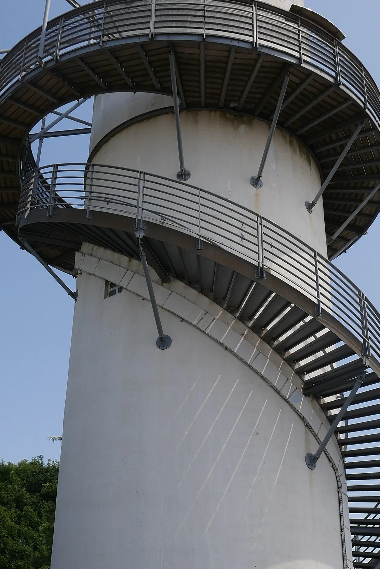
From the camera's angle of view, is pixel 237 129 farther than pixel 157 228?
Yes

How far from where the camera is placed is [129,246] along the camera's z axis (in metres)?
13.1

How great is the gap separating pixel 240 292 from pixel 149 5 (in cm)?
544

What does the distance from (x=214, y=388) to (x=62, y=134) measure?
22.3 ft

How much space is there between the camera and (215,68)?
45.5 feet

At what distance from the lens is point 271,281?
1172 centimetres

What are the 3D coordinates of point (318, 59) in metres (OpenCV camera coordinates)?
(2.33, -4.08, 14.10)

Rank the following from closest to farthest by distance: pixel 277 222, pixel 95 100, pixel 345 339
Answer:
pixel 345 339 < pixel 277 222 < pixel 95 100

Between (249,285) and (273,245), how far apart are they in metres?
1.03

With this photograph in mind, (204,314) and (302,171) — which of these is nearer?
(204,314)

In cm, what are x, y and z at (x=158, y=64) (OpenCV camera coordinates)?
(-56, -392, 1384)

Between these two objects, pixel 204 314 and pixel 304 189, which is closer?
pixel 204 314

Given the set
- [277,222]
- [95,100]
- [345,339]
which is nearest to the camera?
[345,339]

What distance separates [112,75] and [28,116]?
6.45 ft

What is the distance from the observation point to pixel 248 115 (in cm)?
1484

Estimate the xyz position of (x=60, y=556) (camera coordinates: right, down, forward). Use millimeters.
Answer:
(-2088, 4405, 12146)

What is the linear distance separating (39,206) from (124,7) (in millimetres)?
3902

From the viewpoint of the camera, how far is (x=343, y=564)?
12.5 m

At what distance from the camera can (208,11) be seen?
1371 cm

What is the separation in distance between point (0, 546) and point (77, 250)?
19.3m

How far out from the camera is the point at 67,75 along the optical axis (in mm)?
14017

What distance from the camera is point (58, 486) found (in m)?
12.5

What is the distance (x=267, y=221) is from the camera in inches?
487
